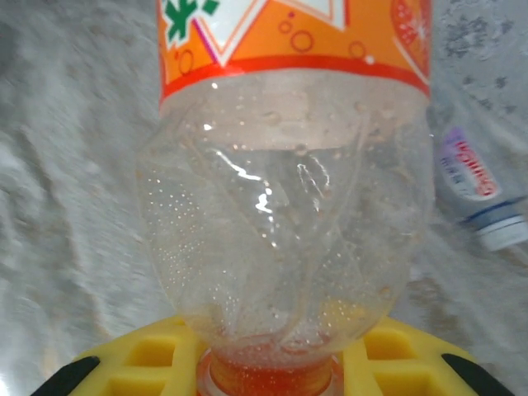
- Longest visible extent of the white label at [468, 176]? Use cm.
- About 5.6 centimeters.
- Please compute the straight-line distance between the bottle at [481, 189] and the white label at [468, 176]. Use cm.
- About 1.3 centimeters.
